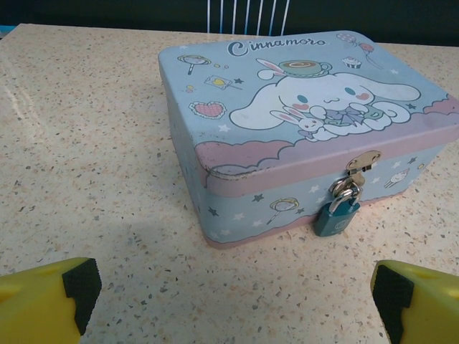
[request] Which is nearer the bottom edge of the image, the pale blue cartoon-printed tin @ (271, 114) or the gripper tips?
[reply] The gripper tips are closer to the bottom edge than the pale blue cartoon-printed tin @ (271, 114).
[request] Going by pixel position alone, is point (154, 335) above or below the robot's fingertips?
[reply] Point (154, 335) appears below the robot's fingertips in the picture.
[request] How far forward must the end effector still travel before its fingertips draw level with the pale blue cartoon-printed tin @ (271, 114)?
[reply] Looks like 87 mm.
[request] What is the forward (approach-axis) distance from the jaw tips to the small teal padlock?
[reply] 76 mm.
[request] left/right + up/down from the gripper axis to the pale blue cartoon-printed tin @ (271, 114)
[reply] It's 21 mm right and 30 mm up in the gripper's frame.
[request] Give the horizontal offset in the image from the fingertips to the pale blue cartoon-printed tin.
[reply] From here, 21 mm right.
